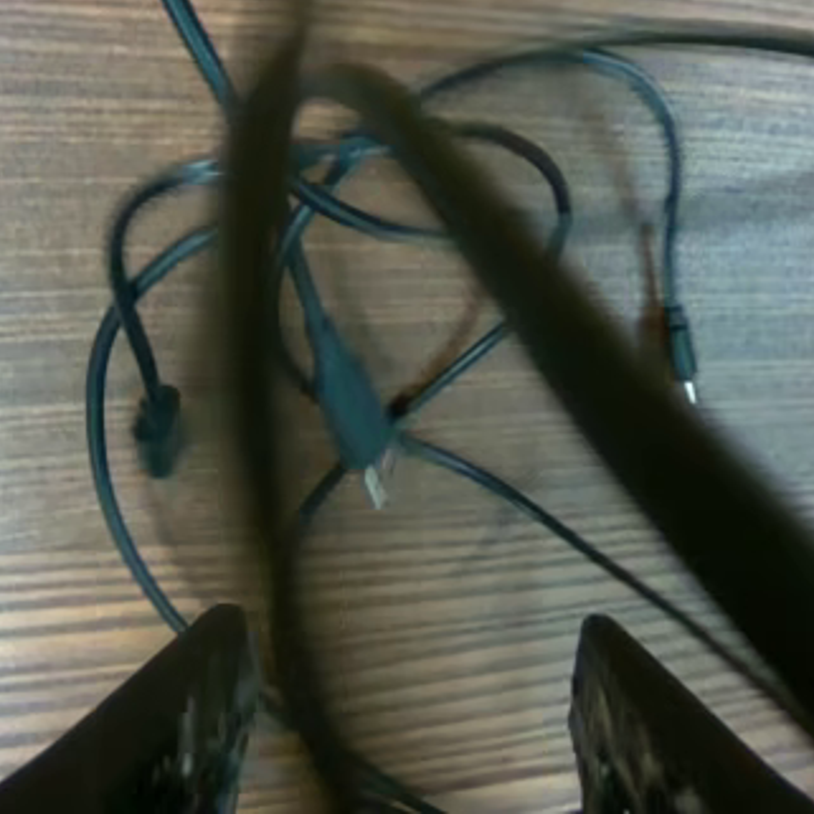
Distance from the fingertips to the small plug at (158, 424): 12 cm.
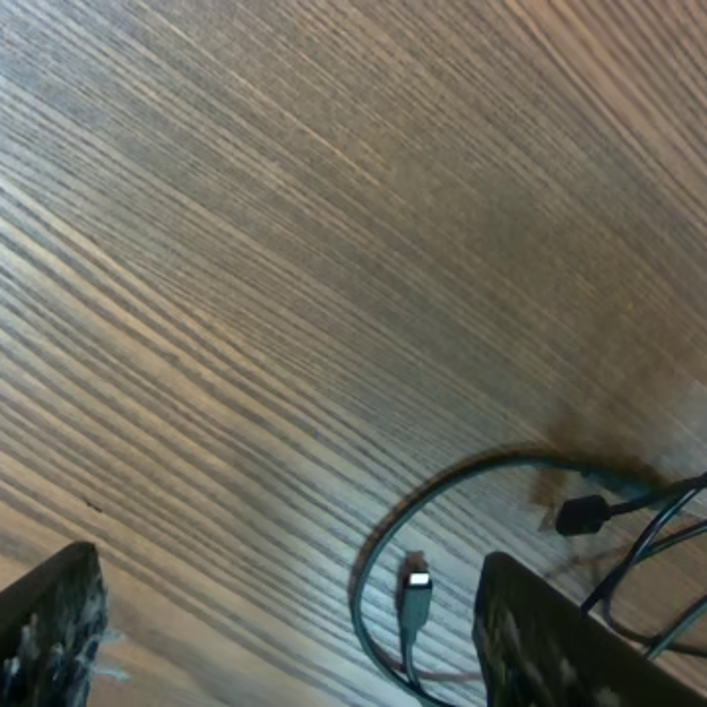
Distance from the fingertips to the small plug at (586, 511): 20 cm.
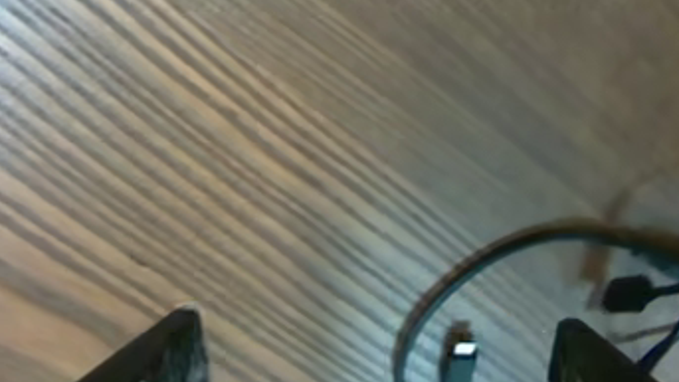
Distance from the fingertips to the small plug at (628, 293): 19 cm.
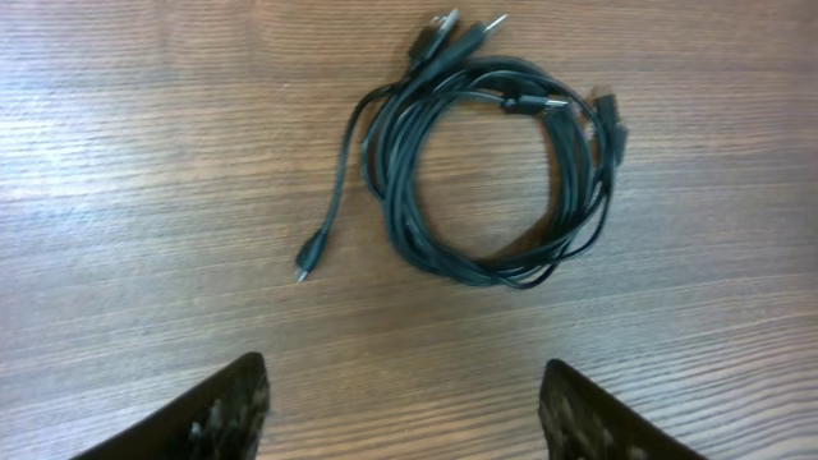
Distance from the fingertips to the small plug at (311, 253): 12 cm.
